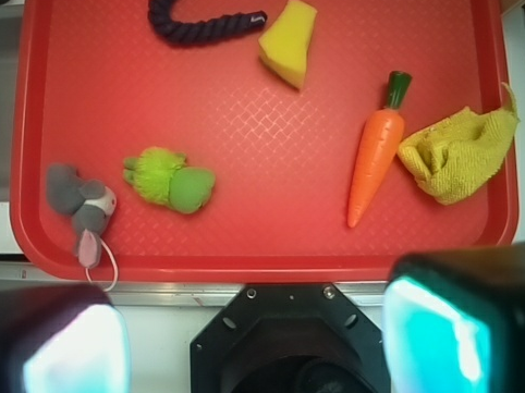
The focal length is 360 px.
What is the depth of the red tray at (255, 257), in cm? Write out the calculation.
Physical size ≈ 40.2 cm
Opposite edges: (16, 103), (499, 103)
Size in the image = 499 - 16 = 483 px
Depth = focal length · physical size / size in the image = 360 · 40.2 / 483 = 30.0 cm
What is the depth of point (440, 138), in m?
0.27
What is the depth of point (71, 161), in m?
0.29
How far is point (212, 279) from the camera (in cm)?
27.7
